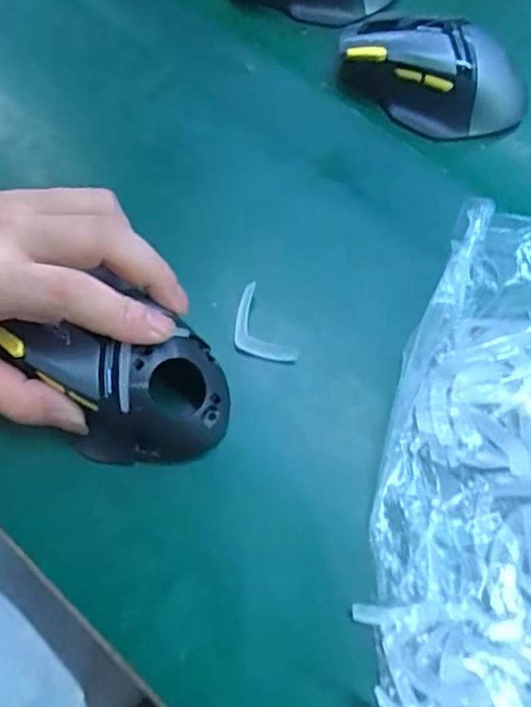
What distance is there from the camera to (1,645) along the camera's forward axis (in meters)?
0.311

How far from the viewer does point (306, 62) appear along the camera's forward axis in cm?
39.8

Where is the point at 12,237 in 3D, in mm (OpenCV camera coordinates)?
(-107, -49, 257)

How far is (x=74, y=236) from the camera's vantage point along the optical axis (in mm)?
260

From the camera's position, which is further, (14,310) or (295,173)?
(295,173)

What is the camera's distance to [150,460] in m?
0.281

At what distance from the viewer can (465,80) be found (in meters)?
0.358

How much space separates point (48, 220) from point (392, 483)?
194 mm

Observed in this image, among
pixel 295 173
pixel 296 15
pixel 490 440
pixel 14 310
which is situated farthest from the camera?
pixel 296 15

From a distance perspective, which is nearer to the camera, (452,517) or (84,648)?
(452,517)

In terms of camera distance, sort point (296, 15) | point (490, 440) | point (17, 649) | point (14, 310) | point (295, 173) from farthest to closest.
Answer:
point (296, 15), point (295, 173), point (17, 649), point (490, 440), point (14, 310)

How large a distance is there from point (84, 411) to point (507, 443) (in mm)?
193

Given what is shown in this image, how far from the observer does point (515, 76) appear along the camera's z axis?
14.89 inches

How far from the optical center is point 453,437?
0.280 m

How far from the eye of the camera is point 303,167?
0.360m

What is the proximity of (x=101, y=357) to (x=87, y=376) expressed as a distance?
0.46 inches

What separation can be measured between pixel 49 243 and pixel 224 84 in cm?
18.6

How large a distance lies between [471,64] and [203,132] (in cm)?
16.4

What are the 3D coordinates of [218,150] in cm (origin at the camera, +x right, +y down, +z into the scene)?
(-2.8, -12.2, 36.4)

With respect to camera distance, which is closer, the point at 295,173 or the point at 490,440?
the point at 490,440

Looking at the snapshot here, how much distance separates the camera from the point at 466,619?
24.8cm

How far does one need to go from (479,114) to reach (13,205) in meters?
0.274

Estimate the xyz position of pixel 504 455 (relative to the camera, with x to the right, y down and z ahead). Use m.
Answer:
(0.109, 0.047, 0.275)
